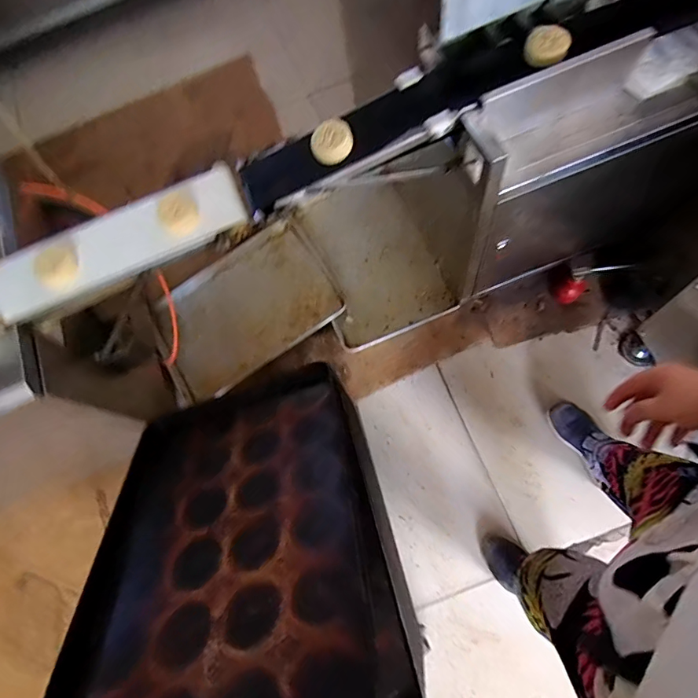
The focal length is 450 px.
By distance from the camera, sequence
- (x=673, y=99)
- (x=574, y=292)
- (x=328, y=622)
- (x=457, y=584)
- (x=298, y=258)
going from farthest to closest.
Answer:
(x=298, y=258), (x=574, y=292), (x=457, y=584), (x=673, y=99), (x=328, y=622)

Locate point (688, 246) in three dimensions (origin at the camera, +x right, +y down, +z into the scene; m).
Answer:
(1.045, -0.316, 1.373)

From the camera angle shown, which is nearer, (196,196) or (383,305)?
(196,196)

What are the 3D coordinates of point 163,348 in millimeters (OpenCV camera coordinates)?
(-600, -1, 1439)

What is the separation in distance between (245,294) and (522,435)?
0.97 metres

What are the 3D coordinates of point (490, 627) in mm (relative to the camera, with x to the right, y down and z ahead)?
(363, 712, 1139)

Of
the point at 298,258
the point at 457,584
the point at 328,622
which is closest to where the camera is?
the point at 328,622

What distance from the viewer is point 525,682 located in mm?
1102

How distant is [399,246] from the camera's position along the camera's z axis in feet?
4.94

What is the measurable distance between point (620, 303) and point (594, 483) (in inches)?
21.82

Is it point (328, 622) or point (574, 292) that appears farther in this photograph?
point (574, 292)

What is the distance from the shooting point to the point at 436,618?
1.16 meters

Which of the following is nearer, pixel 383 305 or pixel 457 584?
pixel 457 584

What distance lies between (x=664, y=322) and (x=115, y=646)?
132.8 cm

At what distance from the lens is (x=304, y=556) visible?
0.57 metres

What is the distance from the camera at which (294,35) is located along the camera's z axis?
2.19 meters

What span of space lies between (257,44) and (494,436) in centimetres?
219.9

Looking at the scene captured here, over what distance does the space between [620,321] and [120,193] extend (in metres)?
1.91

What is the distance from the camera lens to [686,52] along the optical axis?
0.84m

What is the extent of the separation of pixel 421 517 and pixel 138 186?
5.497 ft

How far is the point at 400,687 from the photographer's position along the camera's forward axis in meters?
0.70

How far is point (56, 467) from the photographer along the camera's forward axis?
1.29 meters

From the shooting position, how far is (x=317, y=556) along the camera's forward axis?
56.9 cm
